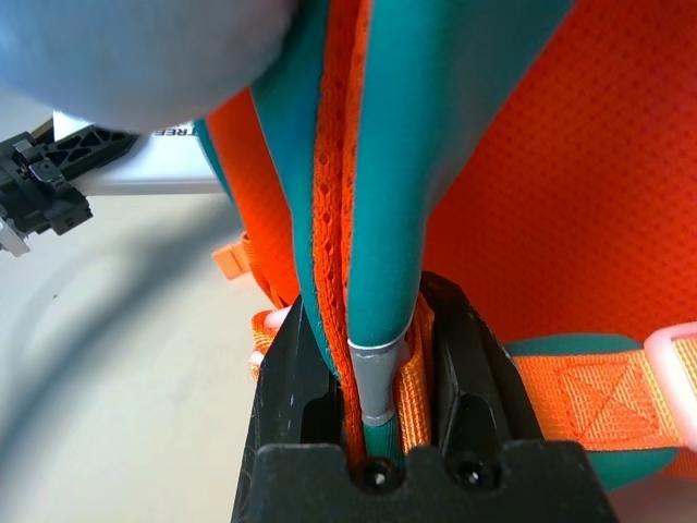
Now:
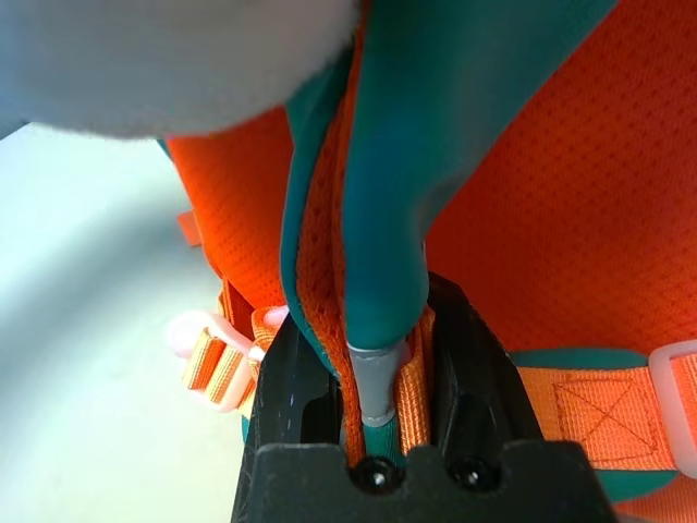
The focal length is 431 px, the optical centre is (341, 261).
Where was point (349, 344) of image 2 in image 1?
moved
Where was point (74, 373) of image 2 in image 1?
[151, 412]
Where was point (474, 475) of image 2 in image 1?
on the gripper
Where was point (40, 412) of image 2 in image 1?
[129, 447]
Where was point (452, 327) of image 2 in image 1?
on the gripper
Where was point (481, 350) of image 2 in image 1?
on the gripper
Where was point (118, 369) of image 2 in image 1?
[189, 404]
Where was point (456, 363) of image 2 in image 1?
on the gripper
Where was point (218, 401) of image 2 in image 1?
hidden
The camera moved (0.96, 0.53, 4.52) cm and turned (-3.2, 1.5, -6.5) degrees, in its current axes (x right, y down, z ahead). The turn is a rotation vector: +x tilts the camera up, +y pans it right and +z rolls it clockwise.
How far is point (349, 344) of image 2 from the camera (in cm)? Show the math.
Same point in image 1: it moved, so can't triangulate
Estimated depth ~ 7.7 cm
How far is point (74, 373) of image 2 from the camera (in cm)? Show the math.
Same point in image 1: (151, 412)
Lens distortion: small
Without the rotation = (151, 412) rotated by (3.2, -1.5, 6.5) degrees = (126, 364)
Disparity in x = 126 - 74 = 52 px
Pixels from centre = 126 - 341 = -215 px
Depth = (focal length * move right - pixels from centre * move ahead) / disparity = (431 * 0.96 - (-215) * 4.52) / 52 = (413.76 - (-971.8)) / 52 = 1385.56 / 52 = 26.6 cm
